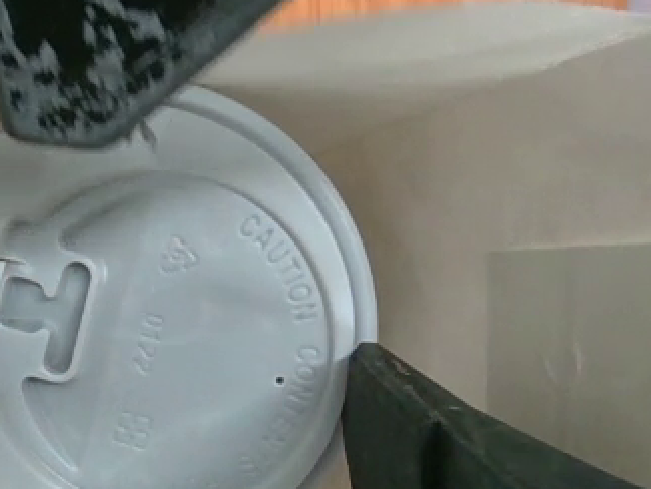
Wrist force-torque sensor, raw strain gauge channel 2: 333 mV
From where the camera stands, is the lidded cup at pixel 163,311 or the surface at 525,479 closer? -> The surface at 525,479
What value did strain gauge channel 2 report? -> 333 mV
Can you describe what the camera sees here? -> A round white plastic lid with raised lettering and a small hole fills much of the left side, with dark gripper fingers at the top left and lower right. Around it is a plain beige surface with a slightly darker rectangular patch on the right. A strip of orange-brown shows along the top edge.
How much distance separates the camera from the surface at 249,437? In centimeters, please. A rough figure will do. -> 15 cm
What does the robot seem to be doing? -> It seems to be grasping or handling a cup with a white lid.
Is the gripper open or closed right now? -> The gripper is open, with its two dark fingers apart.
